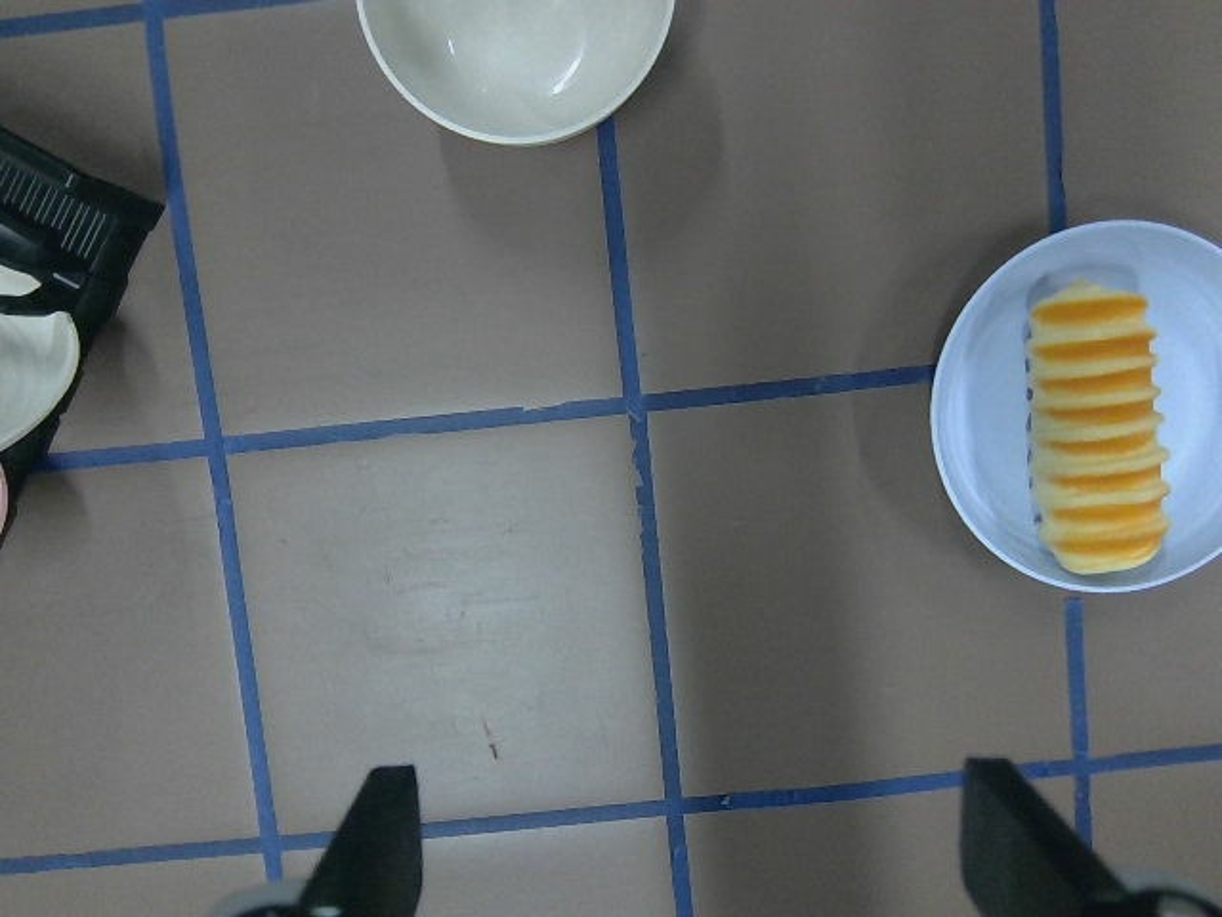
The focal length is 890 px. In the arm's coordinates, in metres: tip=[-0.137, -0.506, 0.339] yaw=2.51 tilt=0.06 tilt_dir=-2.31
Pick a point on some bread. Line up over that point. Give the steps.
Bread: at (1100, 488)
Spot straight below the gripper: (639, 527)
Error right in the picture ≈ 0.239 m
Error up in the picture ≈ 0.022 m
Picture right, in the arm's axes = (cos(yaw), sin(yaw)) = (cos(2.51), sin(2.51)) = (-0.807, 0.590)
Picture up, in the arm's axes = (-sin(yaw), cos(yaw)) = (-0.590, -0.807)
Move = error right × picture right + error up × picture up = 0.239 × (-0.807, 0.590) + 0.022 × (-0.590, -0.807) = (-0.206, 0.123) m
New position = tip + move = (-0.137, -0.506) + (-0.206, 0.123) = (-0.343, -0.383) m
Distance to move = √((-0.206)² + 0.123²) = 0.240 m
Already lined up (within 0.02 m)? 0.240 ≥ 0.02, so no
